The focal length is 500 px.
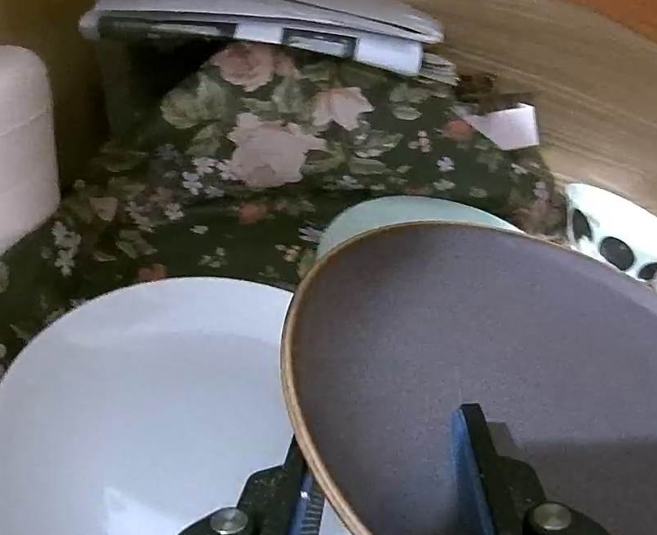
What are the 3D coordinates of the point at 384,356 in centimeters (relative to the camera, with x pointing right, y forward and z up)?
(1.5, 13.8, -2.5)

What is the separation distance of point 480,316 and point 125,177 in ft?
0.837

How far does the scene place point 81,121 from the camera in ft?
1.070

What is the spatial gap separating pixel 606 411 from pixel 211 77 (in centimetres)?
27.5

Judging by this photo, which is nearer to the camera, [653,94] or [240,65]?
[240,65]

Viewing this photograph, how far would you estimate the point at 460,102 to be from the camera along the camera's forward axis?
1.185ft

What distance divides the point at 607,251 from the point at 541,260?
0.206 m

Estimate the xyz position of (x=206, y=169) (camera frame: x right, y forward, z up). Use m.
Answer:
(-0.081, 0.321, 0.065)

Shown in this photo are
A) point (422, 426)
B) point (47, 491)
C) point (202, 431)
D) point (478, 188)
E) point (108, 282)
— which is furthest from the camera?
point (478, 188)

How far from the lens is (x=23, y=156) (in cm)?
18.7

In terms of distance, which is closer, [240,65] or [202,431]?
[202,431]

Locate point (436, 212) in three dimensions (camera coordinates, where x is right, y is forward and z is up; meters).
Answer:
(0.080, 0.366, 0.041)

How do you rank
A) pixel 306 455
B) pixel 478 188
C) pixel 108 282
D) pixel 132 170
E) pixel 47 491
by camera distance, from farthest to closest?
1. pixel 478 188
2. pixel 132 170
3. pixel 108 282
4. pixel 47 491
5. pixel 306 455

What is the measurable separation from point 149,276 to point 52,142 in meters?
0.106

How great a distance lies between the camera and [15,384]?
182 mm

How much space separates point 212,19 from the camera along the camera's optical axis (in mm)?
263

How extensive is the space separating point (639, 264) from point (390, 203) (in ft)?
0.665

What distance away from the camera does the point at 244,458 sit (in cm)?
20.3

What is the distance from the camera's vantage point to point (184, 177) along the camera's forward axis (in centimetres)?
32.5

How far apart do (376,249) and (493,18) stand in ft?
1.075

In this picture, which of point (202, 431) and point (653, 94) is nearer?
point (202, 431)

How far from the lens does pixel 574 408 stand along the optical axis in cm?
14.6

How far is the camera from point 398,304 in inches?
6.04
